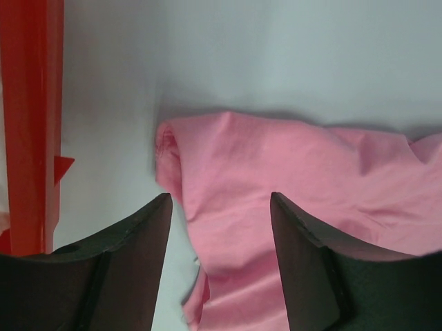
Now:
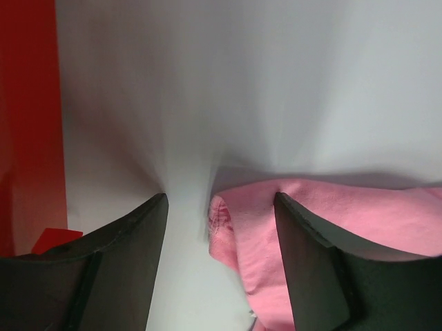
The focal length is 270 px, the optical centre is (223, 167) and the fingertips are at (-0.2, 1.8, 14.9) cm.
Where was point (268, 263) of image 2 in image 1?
[206, 192]
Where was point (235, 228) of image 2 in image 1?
[181, 157]
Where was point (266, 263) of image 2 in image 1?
[204, 191]
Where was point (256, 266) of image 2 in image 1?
[196, 193]
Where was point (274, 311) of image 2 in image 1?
[213, 251]
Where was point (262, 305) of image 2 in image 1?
[203, 244]
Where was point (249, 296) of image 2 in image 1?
[190, 224]
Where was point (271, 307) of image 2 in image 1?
[211, 247]
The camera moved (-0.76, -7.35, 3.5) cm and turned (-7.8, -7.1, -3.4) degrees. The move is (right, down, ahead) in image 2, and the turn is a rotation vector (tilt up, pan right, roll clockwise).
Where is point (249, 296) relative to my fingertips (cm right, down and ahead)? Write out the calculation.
Match in image 1: (190, 224)
Lens distortion: small
Without the rotation = (190, 224) rotated by (7.8, 7.1, 3.4) degrees = (222, 185)
Disparity in y = 185 − 296 = -111 px
Pixels from centre = 185 − 167 = 18 px
Depth = (focal length × move down − pixels from centre × move ahead) ÷ disparity = (270 × (-7.35) − 18 × 3.5) ÷ (-111) = (-1984.5 − 63) ÷ (-111) = -2047.5 ÷ (-111) = 18.4 cm
Right of the camera = (x − centre x) × depth ÷ focal length = (249 − 223) × 18.4 ÷ 270 = 1.8 cm
Down from the camera = (y − centre y) × depth ÷ focal length = (296 − 167) × 18.4 ÷ 270 = 8.8 cm
Offset = (right, down, depth) − fingertips = (1.8, 8.8, 18.4) − (-0.2, 1.8, 14.9) = (2.0, 7.0, 3.5) cm
Between the fingers? no
